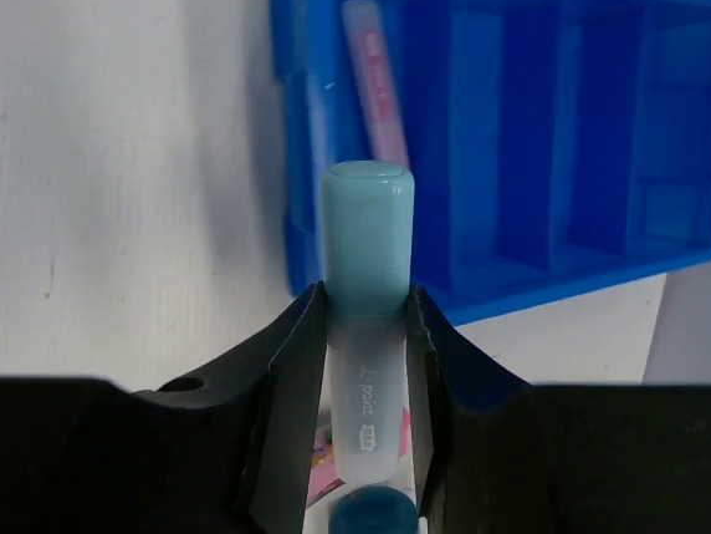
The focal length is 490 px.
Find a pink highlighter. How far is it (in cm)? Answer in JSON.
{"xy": [361, 11], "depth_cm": 28.2}
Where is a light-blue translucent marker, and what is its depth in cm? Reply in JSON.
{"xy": [367, 194], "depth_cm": 12.2}
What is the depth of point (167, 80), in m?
0.260
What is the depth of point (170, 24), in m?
0.255
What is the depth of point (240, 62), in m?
0.275
